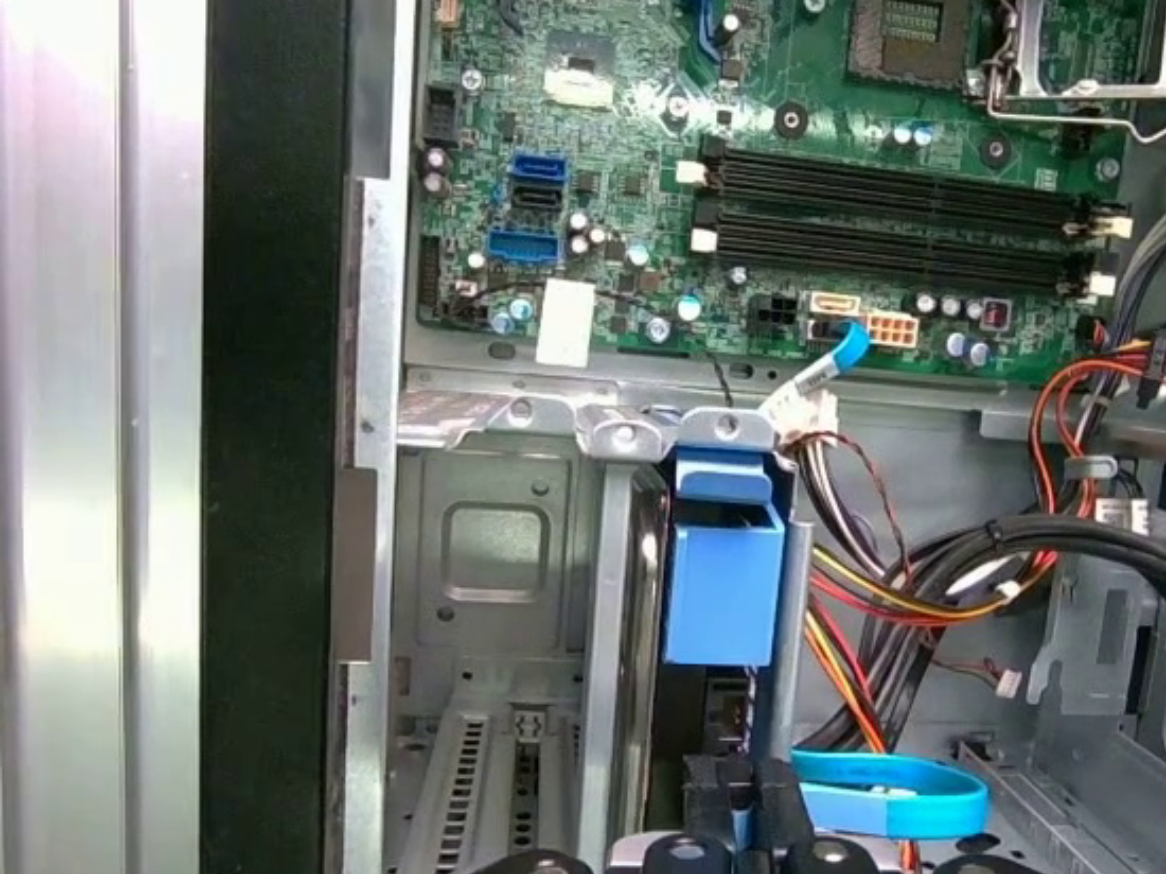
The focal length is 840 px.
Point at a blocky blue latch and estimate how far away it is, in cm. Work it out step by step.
Position in the image: (728, 522)
Opposite edges: (719, 665), (732, 449)
Size in the image = sqrt((732 - 719)^2 + (665 - 449)^2) = 216 px
Actual size ≈ 4.1 cm
Distance = focal length * actual size / size in the image = 840 * 4.1 / 216 = 15.9 cm
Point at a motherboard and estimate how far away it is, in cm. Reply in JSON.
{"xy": [700, 153], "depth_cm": 27.4}
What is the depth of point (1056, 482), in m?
0.318
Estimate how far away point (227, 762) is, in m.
0.131
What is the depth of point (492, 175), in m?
0.273
